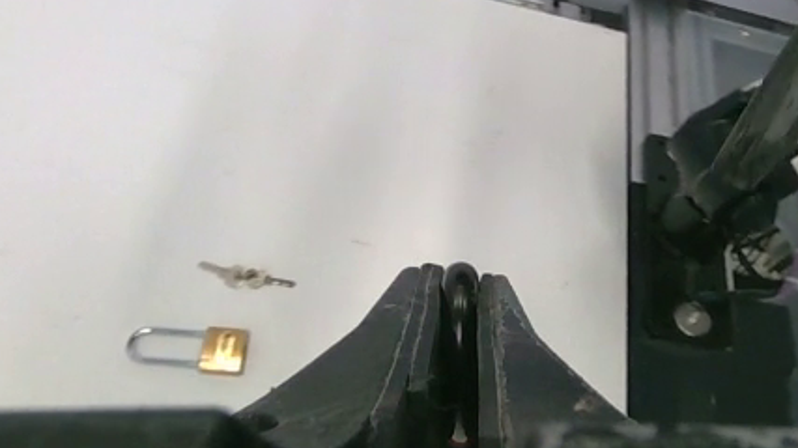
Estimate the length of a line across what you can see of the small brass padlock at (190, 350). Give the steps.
Physical span: about 7.5 cm
Edge pixels: (128, 350), (245, 350)
Span in the image = 245 - 128 = 117 px
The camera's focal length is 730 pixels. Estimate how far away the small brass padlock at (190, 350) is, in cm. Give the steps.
Distance = focal length * physical span / span in the image = 730 * 7.5 / 117 = 46.8 cm
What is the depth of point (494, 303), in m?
0.12
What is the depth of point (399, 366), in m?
0.09
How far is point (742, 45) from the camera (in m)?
0.78
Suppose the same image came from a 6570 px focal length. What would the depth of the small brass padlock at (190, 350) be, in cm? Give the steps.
Distance = focal length * physical span / span in the image = 6570 * 7.5 / 117 = 421.2 cm
